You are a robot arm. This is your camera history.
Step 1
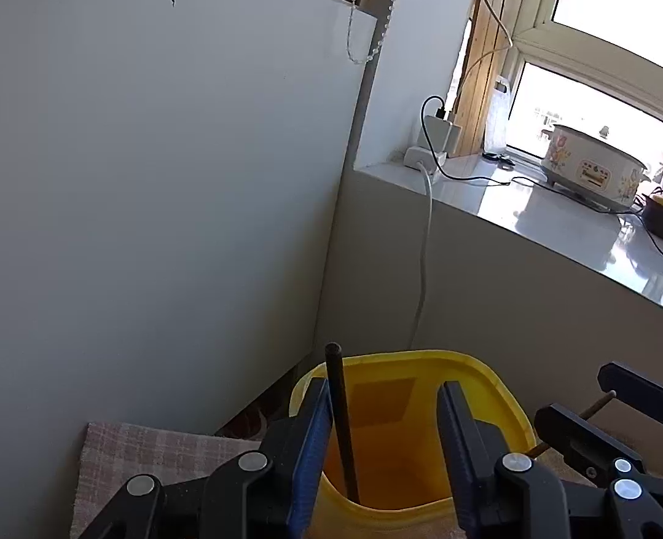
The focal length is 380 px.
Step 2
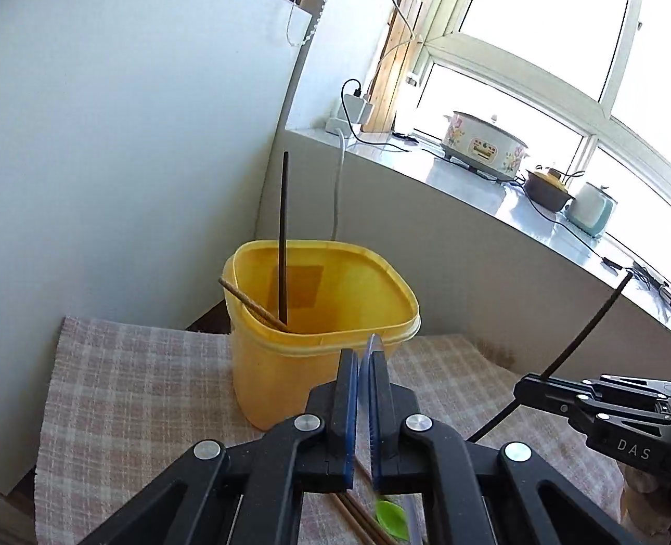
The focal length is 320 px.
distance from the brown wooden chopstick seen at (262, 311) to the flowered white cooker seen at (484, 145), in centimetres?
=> 81.7 centimeters.
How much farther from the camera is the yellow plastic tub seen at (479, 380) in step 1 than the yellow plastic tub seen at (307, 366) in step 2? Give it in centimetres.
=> 4.6 centimeters.
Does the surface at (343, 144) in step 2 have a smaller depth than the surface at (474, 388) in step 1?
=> No.
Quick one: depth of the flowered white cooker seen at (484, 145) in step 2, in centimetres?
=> 76.7 centimeters.
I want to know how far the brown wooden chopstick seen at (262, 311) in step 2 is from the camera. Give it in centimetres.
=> 19.9 centimeters.
